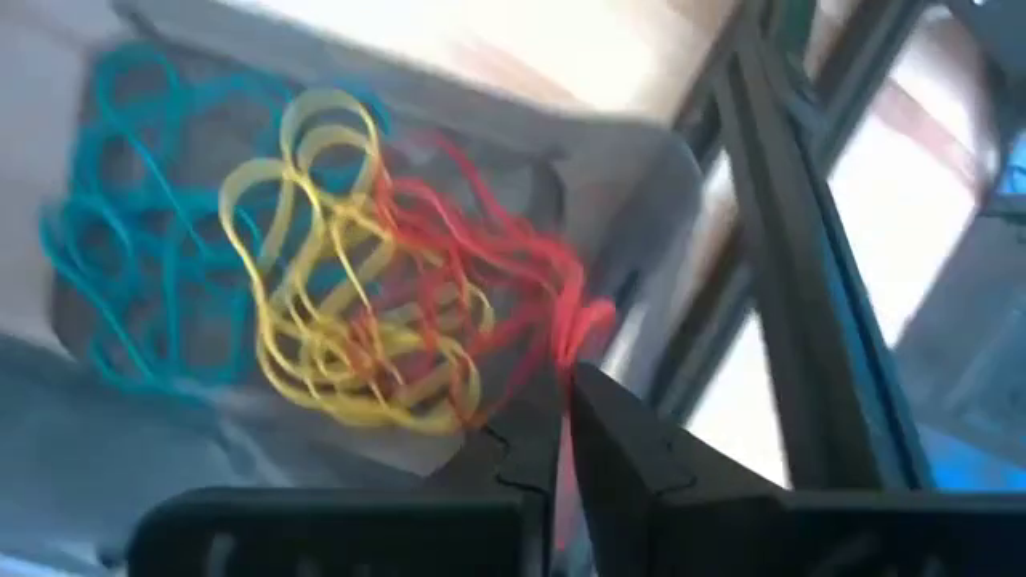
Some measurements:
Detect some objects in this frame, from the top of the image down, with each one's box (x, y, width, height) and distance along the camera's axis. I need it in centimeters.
1. gray plastic bin: [0, 0, 701, 574]; 19.6 cm
2. yellow rubber band: [220, 90, 275, 344]; 21.0 cm

